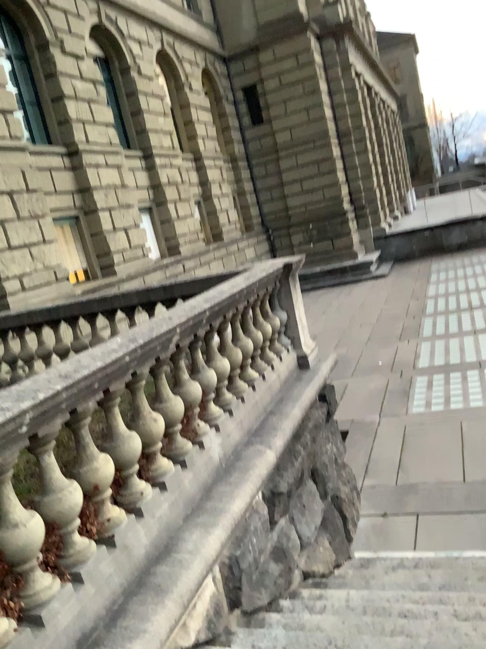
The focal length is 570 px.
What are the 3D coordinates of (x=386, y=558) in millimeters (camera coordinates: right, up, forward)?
(1183, -1925, 4749)

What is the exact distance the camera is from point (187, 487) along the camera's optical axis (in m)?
3.32

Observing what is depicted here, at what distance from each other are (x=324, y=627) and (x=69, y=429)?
1811mm

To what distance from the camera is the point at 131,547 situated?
2.75 meters

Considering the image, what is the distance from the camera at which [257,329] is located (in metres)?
4.88

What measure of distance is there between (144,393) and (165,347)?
0.33 m

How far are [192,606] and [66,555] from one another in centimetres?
71

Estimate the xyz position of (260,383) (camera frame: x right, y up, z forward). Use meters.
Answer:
(0.14, -0.49, 4.74)

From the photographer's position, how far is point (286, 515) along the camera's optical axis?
13.3 ft

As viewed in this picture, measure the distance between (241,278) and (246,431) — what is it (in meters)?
1.22

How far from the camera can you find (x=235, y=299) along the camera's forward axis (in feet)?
14.3

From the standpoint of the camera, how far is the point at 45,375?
95.0 inches

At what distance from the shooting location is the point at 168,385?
346 centimetres

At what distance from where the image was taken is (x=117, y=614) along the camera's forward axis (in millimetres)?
2509

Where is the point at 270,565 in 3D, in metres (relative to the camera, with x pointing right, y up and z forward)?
(0.18, -1.54, 3.68)

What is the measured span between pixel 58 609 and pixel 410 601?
2.20 metres

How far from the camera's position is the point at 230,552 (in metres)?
3.27

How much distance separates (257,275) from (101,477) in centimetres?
242
